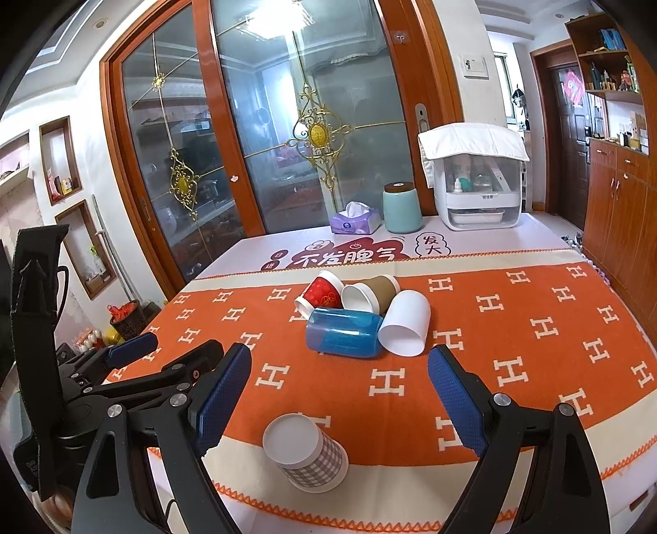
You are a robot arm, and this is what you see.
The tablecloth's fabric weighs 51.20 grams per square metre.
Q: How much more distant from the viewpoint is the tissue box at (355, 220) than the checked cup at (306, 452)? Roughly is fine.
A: 734 mm.
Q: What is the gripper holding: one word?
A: Nothing
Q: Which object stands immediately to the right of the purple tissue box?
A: A teal canister
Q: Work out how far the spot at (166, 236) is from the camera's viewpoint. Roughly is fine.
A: 1560 mm.
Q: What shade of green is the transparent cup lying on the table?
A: It's blue, not green
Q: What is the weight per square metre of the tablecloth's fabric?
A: 51.20 grams per square metre
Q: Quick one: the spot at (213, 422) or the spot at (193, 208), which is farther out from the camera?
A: The spot at (193, 208).
